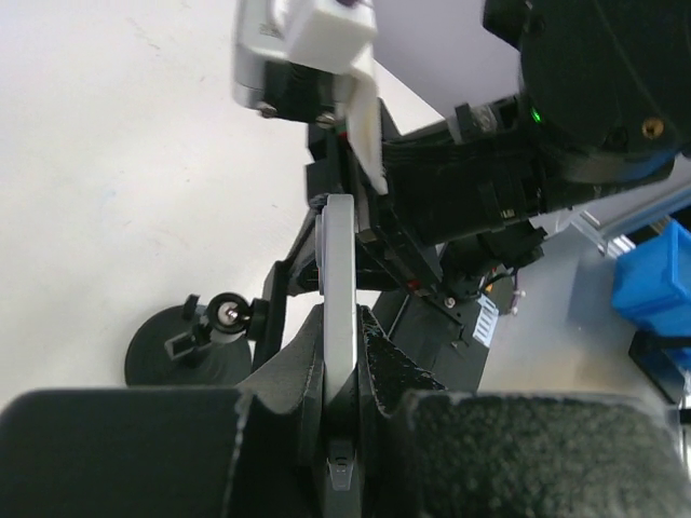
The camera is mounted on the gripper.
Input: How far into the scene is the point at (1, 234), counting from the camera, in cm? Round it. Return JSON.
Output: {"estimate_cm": 37}
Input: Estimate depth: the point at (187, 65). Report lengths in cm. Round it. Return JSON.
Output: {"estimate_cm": 54}
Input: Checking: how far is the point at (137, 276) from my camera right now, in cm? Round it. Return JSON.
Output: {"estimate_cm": 41}
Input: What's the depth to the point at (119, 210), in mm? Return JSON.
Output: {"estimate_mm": 427}
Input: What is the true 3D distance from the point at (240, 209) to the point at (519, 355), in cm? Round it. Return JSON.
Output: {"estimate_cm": 42}
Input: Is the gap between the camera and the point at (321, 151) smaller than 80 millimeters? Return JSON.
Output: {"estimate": false}
